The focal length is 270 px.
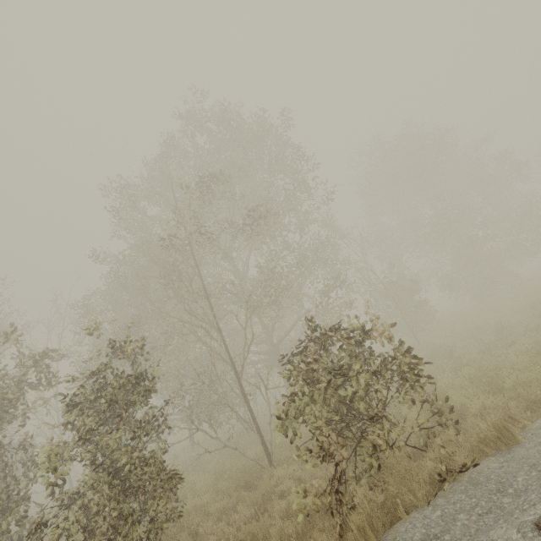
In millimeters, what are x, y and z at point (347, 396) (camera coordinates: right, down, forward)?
(1410, 2288, 4930)

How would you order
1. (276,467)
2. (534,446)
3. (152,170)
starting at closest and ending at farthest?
(534,446), (276,467), (152,170)

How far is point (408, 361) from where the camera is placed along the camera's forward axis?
16.3 ft

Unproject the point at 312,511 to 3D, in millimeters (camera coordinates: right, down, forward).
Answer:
(773, 4457, 4996)

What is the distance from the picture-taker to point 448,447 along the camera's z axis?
4625 millimetres

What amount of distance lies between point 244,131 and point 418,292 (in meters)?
16.3

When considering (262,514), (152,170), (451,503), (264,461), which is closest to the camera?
(451,503)

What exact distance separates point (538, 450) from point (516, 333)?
8.50 metres

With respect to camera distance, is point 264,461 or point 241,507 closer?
point 241,507

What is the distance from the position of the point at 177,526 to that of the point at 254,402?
835 cm

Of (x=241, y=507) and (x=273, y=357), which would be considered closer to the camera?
(x=241, y=507)

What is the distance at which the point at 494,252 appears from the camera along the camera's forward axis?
22.8m

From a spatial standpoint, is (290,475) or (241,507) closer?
(241,507)

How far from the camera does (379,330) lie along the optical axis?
4.87 m

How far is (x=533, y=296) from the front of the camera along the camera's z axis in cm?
1480

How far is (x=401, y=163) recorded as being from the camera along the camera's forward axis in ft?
86.5

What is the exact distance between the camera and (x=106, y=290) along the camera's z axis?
15344 mm

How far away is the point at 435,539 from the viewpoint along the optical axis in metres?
3.06

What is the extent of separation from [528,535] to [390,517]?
7.52 feet

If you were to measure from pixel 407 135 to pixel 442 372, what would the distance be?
22.7m

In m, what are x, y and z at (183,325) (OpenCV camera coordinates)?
(-3.22, 2.05, 10.04)

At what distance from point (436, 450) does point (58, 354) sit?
10698mm

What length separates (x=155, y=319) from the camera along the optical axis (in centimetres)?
1460
